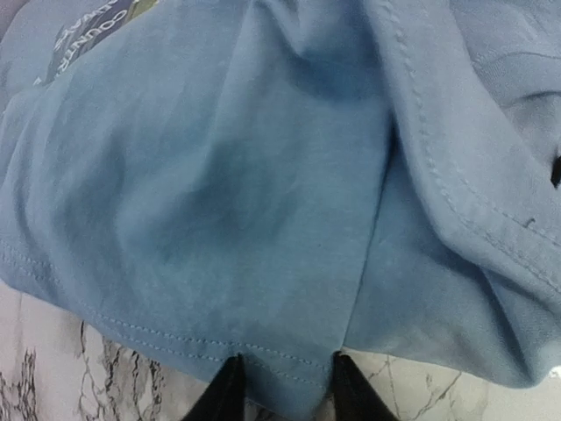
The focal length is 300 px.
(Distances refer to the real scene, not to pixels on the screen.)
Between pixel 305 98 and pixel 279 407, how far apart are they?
0.104m

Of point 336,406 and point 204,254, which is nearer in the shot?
point 336,406

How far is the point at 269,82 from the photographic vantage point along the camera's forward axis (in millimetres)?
86

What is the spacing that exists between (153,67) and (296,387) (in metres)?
0.126

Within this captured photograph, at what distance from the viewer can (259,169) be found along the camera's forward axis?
0.296 ft

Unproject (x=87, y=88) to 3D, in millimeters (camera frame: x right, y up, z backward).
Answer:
(-85, 55, -99)

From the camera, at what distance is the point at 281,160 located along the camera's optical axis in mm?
90

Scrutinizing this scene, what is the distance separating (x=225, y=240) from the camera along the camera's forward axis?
0.093 meters

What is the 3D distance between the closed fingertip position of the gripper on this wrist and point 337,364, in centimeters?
2.0

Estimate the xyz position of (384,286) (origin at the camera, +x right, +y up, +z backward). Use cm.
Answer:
(3.1, -2.2, -8.8)

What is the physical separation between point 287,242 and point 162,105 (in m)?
0.064

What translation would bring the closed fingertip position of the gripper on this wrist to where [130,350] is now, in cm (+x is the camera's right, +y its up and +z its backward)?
(-6.8, -0.4, -1.3)

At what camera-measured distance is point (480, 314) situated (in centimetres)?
8.1

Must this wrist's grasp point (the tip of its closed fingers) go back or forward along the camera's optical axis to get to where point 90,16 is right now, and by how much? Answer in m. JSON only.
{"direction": "forward", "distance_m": 0.072}

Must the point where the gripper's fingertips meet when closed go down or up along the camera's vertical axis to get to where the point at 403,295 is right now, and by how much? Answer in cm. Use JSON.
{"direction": "up", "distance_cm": 2.8}

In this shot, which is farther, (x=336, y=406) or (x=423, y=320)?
(x=423, y=320)

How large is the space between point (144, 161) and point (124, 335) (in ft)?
0.206

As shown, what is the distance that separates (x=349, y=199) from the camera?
0.295 feet

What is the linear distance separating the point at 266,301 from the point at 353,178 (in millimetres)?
47

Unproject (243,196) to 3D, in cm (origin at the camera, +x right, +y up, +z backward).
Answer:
(-1.3, 0.6, -9.1)

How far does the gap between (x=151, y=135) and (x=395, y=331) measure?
105 mm

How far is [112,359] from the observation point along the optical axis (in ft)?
0.348

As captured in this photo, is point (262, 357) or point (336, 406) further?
point (262, 357)

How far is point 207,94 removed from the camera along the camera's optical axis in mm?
89

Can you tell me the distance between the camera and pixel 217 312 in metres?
0.092
